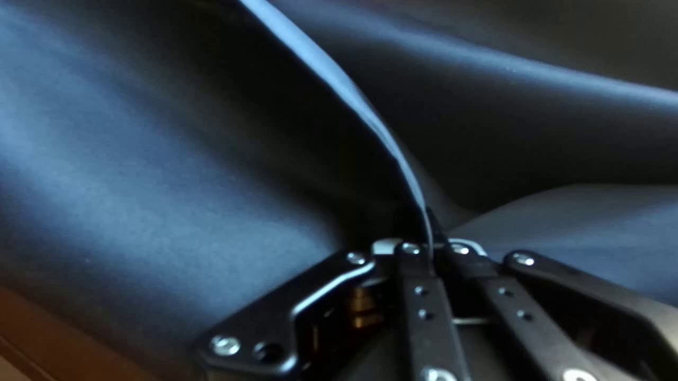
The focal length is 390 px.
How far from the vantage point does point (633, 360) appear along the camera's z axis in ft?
0.31

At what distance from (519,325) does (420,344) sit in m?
0.03

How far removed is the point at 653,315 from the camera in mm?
95

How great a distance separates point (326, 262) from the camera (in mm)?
118

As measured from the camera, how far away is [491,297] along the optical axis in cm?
9.5

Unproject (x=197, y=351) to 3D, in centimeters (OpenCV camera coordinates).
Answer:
(-3.0, 3.4, 8.1)

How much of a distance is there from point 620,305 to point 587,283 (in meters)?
0.01

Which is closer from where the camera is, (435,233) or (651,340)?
(651,340)

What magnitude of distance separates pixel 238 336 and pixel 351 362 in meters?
0.03

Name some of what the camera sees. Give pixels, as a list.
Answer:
- curtain (159, 174)

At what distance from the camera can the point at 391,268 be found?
0.12 m

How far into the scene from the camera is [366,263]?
119 mm

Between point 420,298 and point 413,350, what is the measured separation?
0.069 feet

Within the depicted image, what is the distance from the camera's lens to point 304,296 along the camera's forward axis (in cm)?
10.1

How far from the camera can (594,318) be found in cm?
10.2

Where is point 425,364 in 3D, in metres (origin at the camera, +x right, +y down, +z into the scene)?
(0.015, 0.032, 0.071)
